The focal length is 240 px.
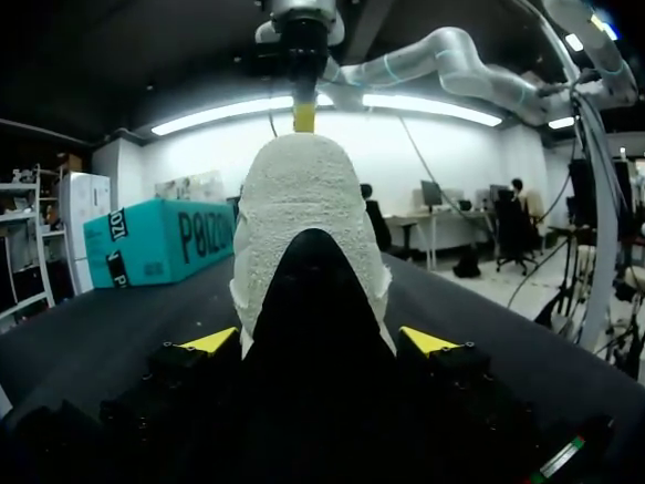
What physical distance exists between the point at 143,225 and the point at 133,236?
0.115 feet

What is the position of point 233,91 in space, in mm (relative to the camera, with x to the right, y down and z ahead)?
(-1206, -2093, 2575)

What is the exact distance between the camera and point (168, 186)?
3.05 metres

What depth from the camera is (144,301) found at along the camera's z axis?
262mm

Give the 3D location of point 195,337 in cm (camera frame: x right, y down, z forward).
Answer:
(-10.7, 7.9, 16.4)

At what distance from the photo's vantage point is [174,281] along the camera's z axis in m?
0.36

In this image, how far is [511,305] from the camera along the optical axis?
149.6 centimetres

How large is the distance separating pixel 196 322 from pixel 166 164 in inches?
156.31

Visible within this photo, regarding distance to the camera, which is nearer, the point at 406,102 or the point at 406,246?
the point at 406,246

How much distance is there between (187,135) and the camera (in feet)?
10.02

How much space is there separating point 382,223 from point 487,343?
6.959 feet

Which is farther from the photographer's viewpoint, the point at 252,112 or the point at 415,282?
the point at 252,112

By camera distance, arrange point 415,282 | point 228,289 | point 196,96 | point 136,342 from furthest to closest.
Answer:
point 196,96, point 228,289, point 415,282, point 136,342

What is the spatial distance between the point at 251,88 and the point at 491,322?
137.72 inches

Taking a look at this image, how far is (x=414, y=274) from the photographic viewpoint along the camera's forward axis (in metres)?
0.29

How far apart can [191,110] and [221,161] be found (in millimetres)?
938

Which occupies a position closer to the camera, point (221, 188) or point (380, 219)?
point (380, 219)

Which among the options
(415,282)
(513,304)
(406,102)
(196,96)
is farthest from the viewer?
(406,102)

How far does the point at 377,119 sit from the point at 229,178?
2.46 meters

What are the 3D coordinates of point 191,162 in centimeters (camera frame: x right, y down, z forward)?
(-201.7, -126.0, 308.2)

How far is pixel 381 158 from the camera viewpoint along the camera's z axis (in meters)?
3.33

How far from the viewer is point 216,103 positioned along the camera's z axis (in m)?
2.53

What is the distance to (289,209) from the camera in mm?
81
